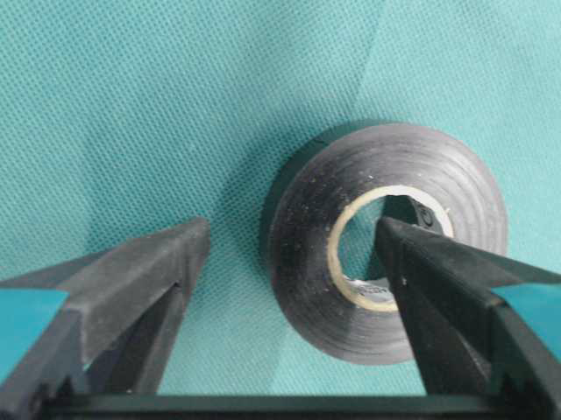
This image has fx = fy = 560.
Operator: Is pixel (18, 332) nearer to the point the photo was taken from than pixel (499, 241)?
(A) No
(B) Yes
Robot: B
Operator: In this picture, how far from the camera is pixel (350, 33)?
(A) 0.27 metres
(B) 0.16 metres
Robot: B
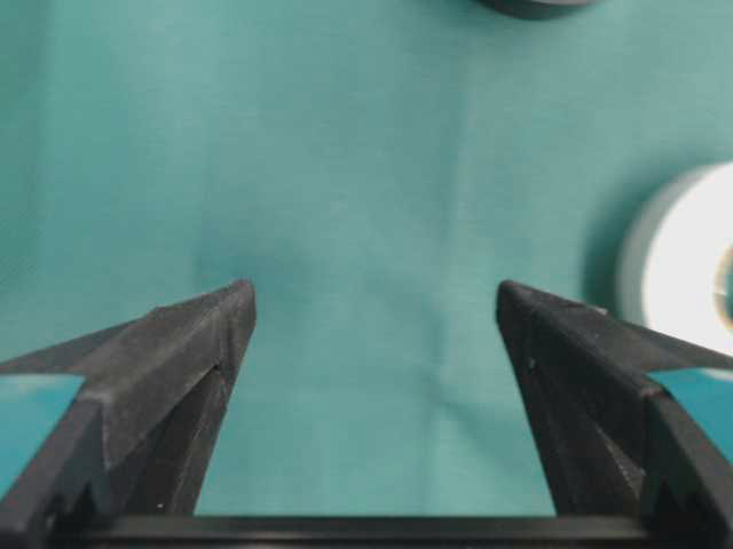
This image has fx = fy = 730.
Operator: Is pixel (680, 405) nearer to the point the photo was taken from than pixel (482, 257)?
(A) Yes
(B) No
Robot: A
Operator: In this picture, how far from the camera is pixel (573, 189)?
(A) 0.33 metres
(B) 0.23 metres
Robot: B
